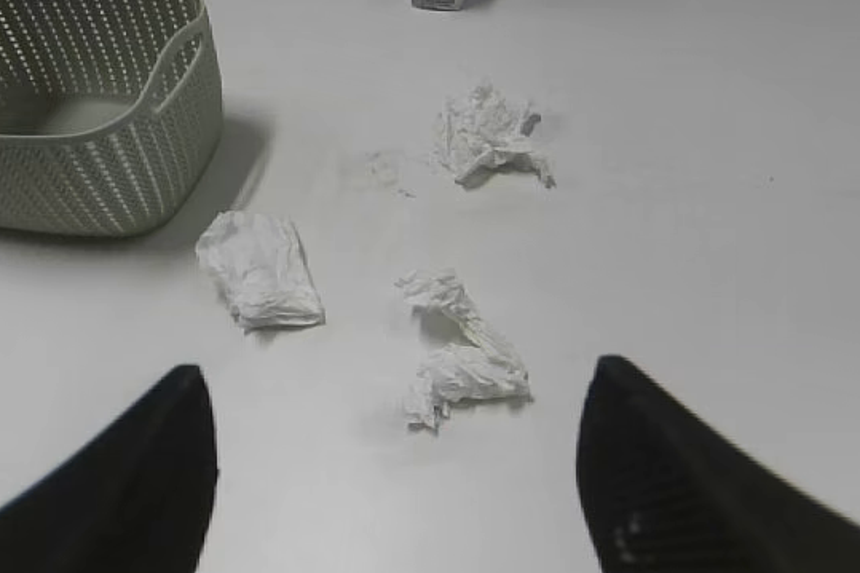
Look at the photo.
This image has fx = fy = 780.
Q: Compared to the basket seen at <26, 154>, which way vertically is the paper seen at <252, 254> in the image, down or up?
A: Down.
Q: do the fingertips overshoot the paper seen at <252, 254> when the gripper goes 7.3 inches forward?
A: No.
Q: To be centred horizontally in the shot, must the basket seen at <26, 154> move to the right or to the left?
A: Right.
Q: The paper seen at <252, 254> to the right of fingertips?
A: No.
